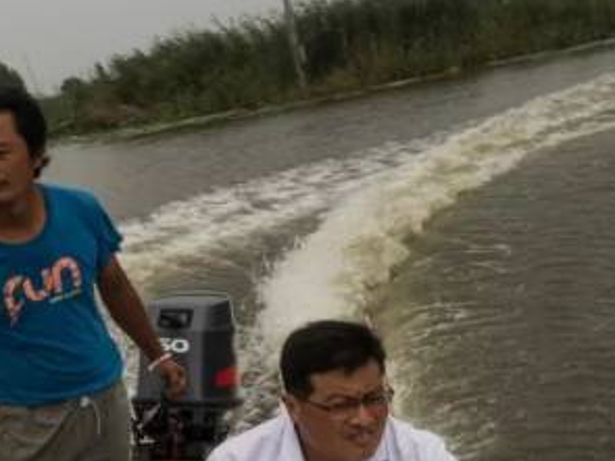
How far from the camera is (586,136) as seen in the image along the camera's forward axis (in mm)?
10395

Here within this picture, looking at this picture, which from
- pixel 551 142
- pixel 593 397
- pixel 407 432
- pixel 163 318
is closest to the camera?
pixel 407 432

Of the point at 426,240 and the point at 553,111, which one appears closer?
the point at 426,240

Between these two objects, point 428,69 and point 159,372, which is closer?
point 159,372

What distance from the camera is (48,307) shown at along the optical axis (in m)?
2.28

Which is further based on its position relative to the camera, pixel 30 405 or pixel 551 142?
pixel 551 142

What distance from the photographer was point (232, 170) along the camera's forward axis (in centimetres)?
1180

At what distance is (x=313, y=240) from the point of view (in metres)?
7.77

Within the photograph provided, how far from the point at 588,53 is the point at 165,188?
12.1m

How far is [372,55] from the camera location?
21.7 metres

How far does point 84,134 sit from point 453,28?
8.37 meters

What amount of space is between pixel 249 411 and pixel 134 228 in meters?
4.47

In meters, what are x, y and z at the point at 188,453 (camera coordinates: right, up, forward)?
(-0.38, -0.72, 3.24)

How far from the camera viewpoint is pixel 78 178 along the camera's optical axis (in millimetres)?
13456

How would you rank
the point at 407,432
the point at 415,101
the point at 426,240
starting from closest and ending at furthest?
1. the point at 407,432
2. the point at 426,240
3. the point at 415,101

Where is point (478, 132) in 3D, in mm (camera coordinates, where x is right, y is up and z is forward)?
(1848, 1064, 11445)

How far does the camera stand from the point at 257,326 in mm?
6036

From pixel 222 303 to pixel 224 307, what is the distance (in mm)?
17

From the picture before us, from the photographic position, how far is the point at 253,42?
2284 cm

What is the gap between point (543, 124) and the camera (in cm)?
1140

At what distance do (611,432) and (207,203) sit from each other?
6183 millimetres

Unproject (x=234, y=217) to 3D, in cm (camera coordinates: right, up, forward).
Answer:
(-65, 11, 895)

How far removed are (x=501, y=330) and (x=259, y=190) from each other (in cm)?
515
